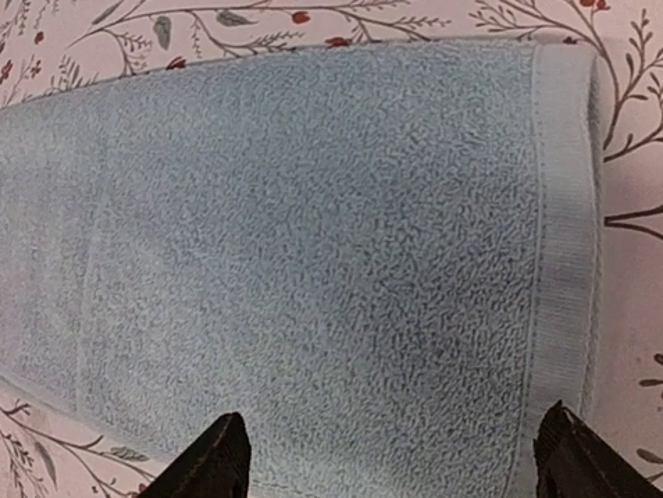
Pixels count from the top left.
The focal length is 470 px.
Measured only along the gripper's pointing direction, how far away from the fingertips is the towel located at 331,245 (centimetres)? 6.7 centimetres
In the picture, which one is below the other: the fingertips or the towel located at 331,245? the fingertips
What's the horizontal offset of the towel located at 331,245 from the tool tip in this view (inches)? 0.7 inches to the left
